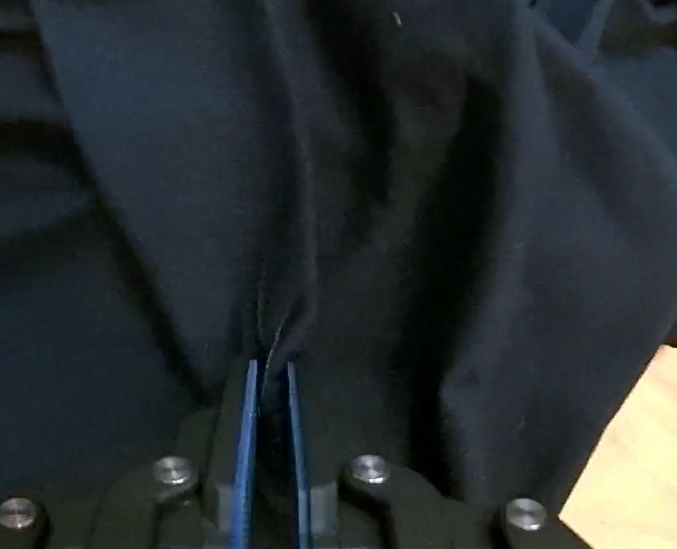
<question>The point at 286,39 — depth?
[a] 11.9 in
[b] 7.9 in
[c] 5.2 in
[d] 18.0 in</question>
<answer>c</answer>
<question>What is the true 3D distance from the point at 286,39 to the point at 584,142?
[a] 3.6 in
[b] 1.7 in
[c] 0.8 in</question>
<answer>a</answer>
<question>Work out how far the point at 110,260 is from the point at 665,289.
[a] 6.5 in
[b] 13.9 in
[c] 9.5 in</question>
<answer>a</answer>
<question>Give the depth of the point at 110,260 relative to the camera.
[a] 5.3 in
[b] 2.6 in</question>
<answer>a</answer>
<question>What's the depth to the point at 665,289?
[a] 2.5 in
[b] 5.2 in</question>
<answer>b</answer>
<question>the point at 622,419 further than 10 in from cam
[a] Yes
[b] No</question>
<answer>b</answer>
